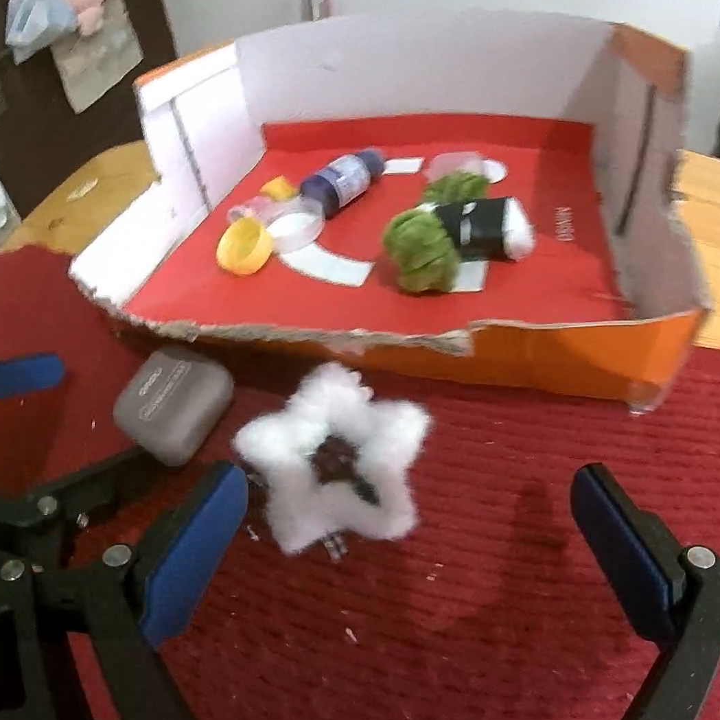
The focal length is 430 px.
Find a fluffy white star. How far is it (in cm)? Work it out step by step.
Position in the image: (331, 404)
Endpoints: (268, 493), (430, 421)
Apparent size = √((430 − 268)² + (493 − 421)²) = 177 px
True size ≈ 6.0 cm
Distance = focal length × true size / apparent size = 430 × 6.0 / 177 = 14.6 cm
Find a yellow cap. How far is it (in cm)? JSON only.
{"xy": [244, 250], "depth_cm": 20.4}
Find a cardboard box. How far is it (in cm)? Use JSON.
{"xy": [575, 104], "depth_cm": 23.1}
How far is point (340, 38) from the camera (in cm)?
23.7
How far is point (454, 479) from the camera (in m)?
0.137
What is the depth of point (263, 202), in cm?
23.7
